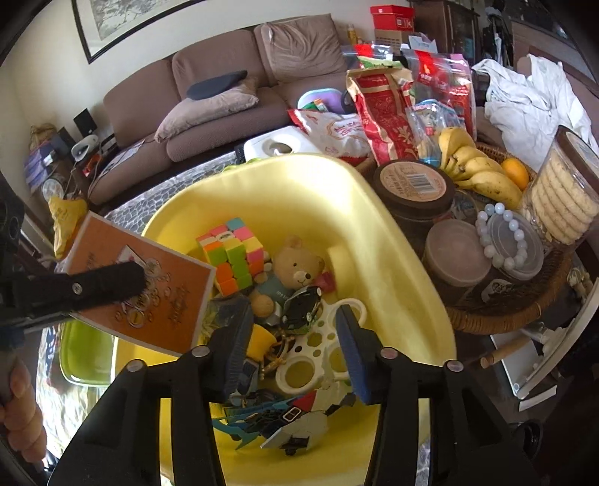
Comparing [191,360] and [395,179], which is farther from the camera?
[395,179]

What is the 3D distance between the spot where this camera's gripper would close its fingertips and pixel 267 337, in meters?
0.094

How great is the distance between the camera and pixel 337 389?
0.154 metres

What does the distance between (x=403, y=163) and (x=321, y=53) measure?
1425 millimetres

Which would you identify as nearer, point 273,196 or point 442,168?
point 273,196

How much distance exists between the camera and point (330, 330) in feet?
0.689

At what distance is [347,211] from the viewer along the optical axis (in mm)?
204

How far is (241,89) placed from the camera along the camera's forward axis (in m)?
0.853

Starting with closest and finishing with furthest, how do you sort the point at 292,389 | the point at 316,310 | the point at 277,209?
the point at 292,389
the point at 316,310
the point at 277,209

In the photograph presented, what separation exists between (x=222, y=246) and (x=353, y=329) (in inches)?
6.21

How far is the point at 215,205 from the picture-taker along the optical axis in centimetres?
24.0

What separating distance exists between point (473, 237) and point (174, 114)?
3.979 ft

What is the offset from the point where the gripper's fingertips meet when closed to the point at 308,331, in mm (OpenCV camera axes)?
(13, 43, 81)

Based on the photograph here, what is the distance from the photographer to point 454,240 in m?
0.194

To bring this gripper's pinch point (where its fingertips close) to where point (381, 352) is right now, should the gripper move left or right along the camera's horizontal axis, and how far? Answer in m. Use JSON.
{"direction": "right", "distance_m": 0.032}

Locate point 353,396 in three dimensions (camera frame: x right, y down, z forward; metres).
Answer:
(0.050, 0.126, 0.162)

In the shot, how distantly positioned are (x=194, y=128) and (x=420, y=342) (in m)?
1.133

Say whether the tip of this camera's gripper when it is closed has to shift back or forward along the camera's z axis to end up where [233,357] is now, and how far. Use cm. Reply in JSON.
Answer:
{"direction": "back", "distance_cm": 4.8}

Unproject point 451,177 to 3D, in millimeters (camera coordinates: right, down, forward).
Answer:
(219, -99, 255)

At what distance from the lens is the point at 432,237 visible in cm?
20.3

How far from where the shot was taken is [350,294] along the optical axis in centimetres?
23.8

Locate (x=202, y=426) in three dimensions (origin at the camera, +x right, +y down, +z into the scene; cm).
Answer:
(-2.4, 4.7, 4.4)

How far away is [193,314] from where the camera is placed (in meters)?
0.117

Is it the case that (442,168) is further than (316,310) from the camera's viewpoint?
Yes

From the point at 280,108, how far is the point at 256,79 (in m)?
0.441

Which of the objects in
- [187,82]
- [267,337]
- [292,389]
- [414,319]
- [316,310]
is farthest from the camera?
[187,82]

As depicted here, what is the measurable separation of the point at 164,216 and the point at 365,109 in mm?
291
